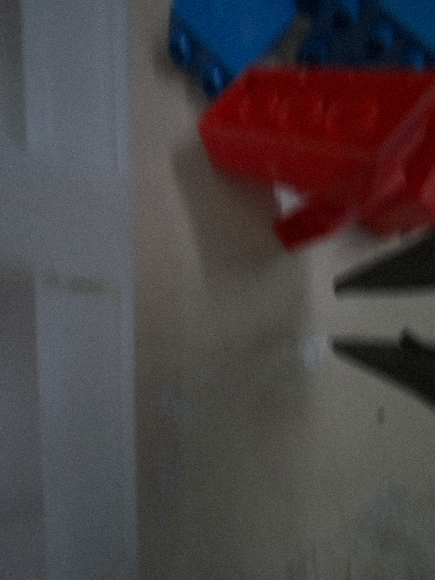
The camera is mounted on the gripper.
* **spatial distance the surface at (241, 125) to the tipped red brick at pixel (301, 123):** 23 mm
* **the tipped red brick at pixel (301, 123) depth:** 84 mm
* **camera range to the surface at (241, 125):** 98 mm
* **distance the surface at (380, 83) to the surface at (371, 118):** 15 mm
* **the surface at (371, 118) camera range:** 76 mm
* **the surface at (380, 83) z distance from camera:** 81 mm
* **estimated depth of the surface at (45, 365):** 59 mm
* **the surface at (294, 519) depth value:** 120 mm
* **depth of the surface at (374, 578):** 131 mm
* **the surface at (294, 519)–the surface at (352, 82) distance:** 192 mm
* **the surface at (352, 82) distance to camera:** 86 mm
